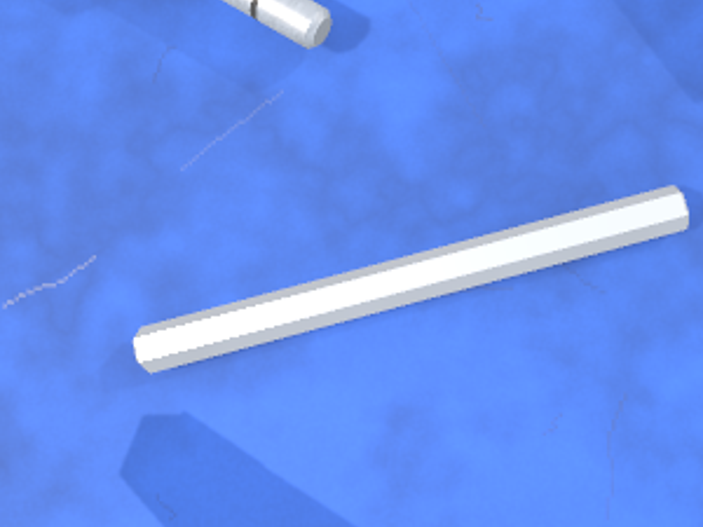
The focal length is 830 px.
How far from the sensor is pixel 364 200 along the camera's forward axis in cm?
12.2

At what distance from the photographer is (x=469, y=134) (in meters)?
0.12

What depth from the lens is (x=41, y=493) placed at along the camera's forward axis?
127mm

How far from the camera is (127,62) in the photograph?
5.17 inches

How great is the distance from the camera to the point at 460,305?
118 mm

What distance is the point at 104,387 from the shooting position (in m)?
0.13

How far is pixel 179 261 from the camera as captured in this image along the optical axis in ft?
0.42
